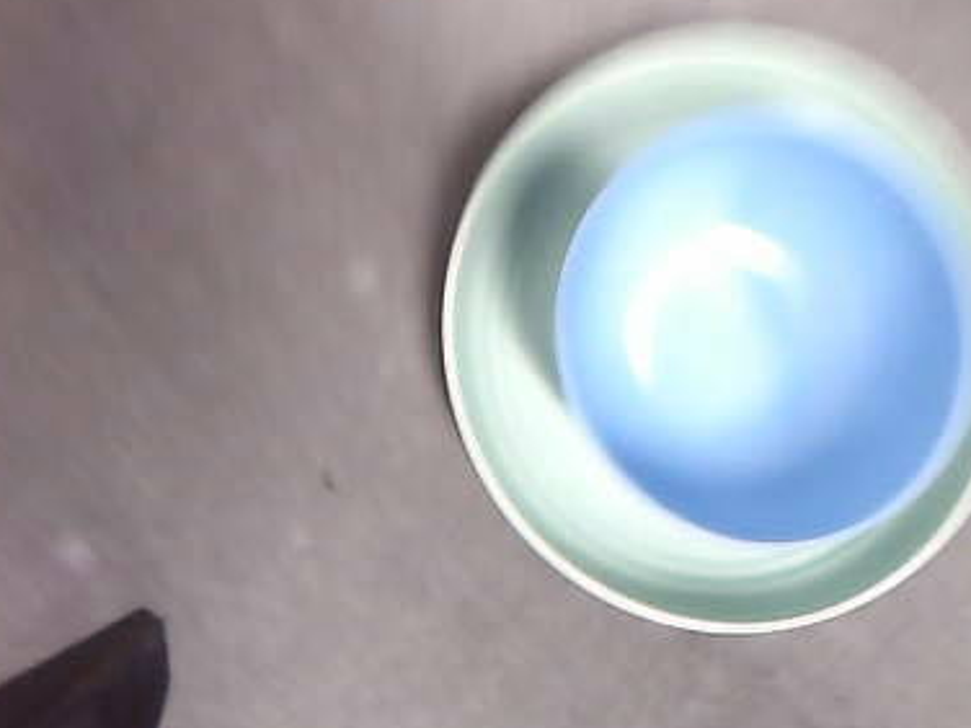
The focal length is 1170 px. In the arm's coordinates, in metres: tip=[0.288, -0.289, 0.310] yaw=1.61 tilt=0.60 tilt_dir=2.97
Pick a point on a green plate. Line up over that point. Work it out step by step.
Green plate: at (605, 535)
Going straight down, the gripper lands at: (494, 626)
Offset right in the image ≈ 0.036 m
Offset up in the image ≈ 0.031 m
Image right, in the arm's axes = (cos(yaw), sin(yaw)) = (cos(1.61), sin(1.61)) = (-0.039, 0.999)
Image up, in the arm's axes = (-sin(yaw), cos(yaw)) = (-0.999, -0.039)
Move = offset right × image right + offset up × image up = 0.036 × (-0.039, 0.999) + 0.031 × (-0.999, -0.039) = (-0.032, 0.035) m
Goal = tip + move = (0.288, -0.289) + (-0.032, 0.035) = (0.256, -0.254) m
Length of the move = √((-0.032)² + 0.035²) = 0.047 m
Lined up before the move (within 0.02 m)? 0.047 ≥ 0.02, so no
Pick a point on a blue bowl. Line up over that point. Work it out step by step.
Blue bowl: at (778, 339)
Going straight down, the gripper lands at: (494, 626)
Offset right in the image ≈ 0.098 m
Offset up in the image ≈ 0.099 m
Image right, in the arm's axes = (cos(yaw), sin(yaw)) = (cos(1.61), sin(1.61)) = (-0.039, 0.999)
Image up, in the arm's axes = (-sin(yaw), cos(yaw)) = (-0.999, -0.039)
Move = offset right × image right + offset up × image up = 0.098 × (-0.039, 0.999) + 0.099 × (-0.999, -0.039) = (-0.103, 0.094) m
Goal = tip + move = (0.288, -0.289) + (-0.103, 0.094) = (0.185, -0.195) m
Length of the move = √((-0.103)² + 0.094²) = 0.139 m
Lined up before the move (within 0.02 m)? 0.139 ≥ 0.02, so no
